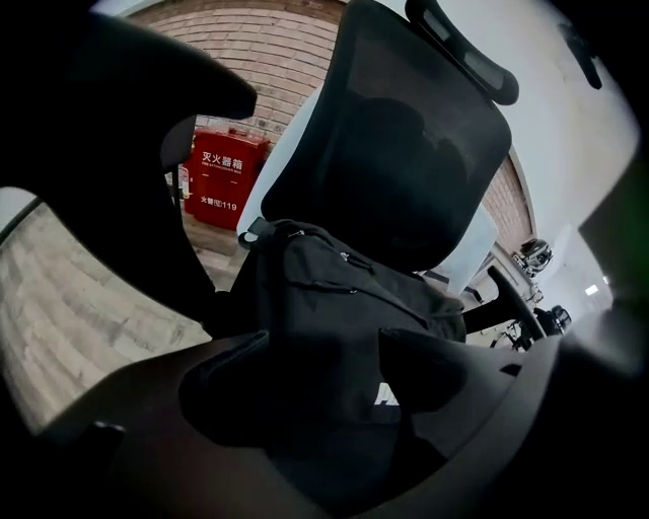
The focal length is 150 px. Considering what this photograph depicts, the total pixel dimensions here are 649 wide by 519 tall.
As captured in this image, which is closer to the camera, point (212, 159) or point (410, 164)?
point (410, 164)

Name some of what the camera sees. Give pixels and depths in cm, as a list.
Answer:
- bag [335,290]: 14.7 cm
- red fire-extinguisher box [221,176]: 61.1 cm

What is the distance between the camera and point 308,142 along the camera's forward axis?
7.50 inches

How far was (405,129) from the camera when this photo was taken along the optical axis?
19.7 centimetres

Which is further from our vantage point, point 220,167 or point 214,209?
point 214,209

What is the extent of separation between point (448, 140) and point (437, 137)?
0.032 metres

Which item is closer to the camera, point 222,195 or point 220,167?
point 220,167

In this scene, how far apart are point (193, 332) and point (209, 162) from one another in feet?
2.494

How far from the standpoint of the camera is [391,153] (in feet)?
0.708

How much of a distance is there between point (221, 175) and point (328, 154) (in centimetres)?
69.0

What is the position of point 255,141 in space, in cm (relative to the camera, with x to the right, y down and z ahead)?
(-31.1, -51.9, 54.9)

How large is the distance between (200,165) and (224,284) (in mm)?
596

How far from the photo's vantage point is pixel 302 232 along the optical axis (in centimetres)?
18.1

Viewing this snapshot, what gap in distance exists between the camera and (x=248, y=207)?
307 mm

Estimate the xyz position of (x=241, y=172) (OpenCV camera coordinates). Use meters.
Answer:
(-0.389, -0.398, 0.611)

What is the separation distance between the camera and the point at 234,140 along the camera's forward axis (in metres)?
0.503

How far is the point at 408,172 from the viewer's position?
0.235 m

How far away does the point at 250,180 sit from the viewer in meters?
0.657
